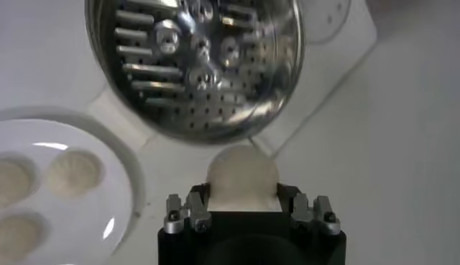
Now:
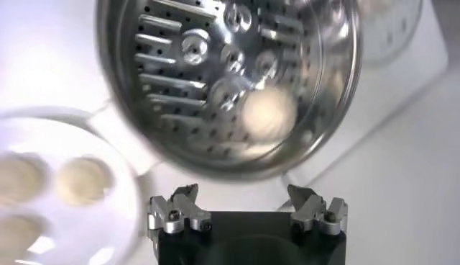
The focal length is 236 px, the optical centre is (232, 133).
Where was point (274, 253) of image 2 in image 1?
on the gripper
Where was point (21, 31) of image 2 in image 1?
out of view
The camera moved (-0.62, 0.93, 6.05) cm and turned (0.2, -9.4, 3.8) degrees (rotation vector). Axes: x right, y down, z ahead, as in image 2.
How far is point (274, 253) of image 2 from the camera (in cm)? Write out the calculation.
Same point in image 1: it moves with the camera, so can't triangulate
Estimated depth ~ 12.5 cm
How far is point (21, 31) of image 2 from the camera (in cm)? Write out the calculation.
Same point in image 1: out of view, so can't triangulate
Estimated depth ~ 37.4 cm
